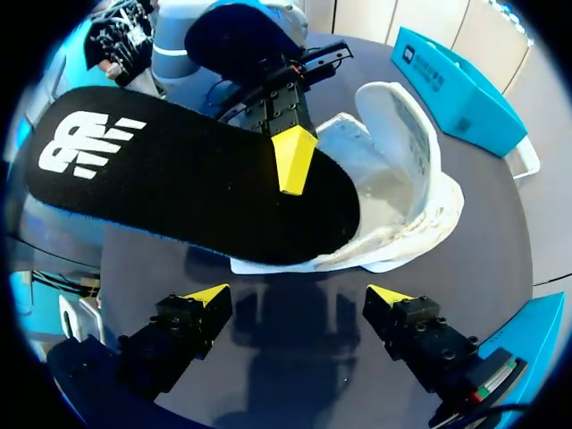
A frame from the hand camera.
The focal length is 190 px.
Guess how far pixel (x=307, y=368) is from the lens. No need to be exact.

0.16 meters

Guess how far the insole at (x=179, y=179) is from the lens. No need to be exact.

0.06 meters

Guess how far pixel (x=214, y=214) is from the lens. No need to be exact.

0.07 meters

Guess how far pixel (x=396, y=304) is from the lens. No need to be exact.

0.07 meters

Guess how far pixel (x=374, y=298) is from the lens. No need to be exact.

0.09 meters

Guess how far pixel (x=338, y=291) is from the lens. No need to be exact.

0.19 meters

